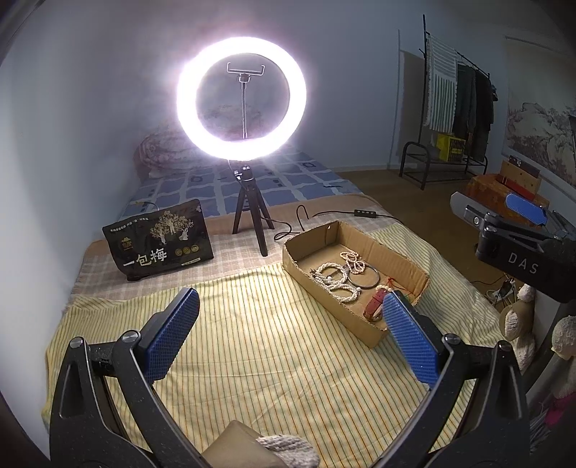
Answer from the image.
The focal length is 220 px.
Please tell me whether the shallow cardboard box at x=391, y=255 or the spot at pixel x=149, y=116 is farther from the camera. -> spot at pixel x=149, y=116
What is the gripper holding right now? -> Nothing.
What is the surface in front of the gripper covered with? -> It is covered with a pale yellow striped cloth.
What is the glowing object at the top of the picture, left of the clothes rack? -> It is a ring light that is switched on.
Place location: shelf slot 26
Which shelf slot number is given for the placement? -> The slot number given is 26.
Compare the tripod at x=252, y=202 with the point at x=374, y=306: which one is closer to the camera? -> point at x=374, y=306
